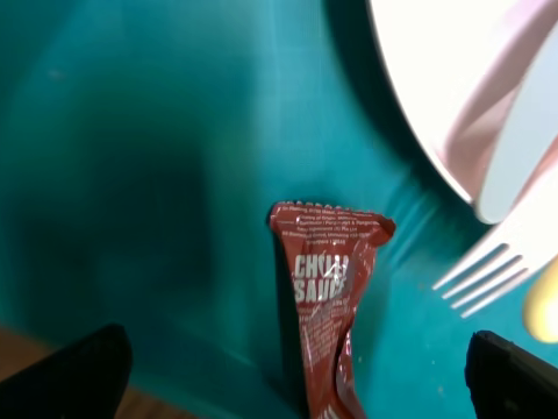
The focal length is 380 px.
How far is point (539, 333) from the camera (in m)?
0.11
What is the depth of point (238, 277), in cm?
11.9
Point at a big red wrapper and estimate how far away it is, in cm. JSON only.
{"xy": [334, 236], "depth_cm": 10.7}
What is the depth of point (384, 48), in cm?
9.4
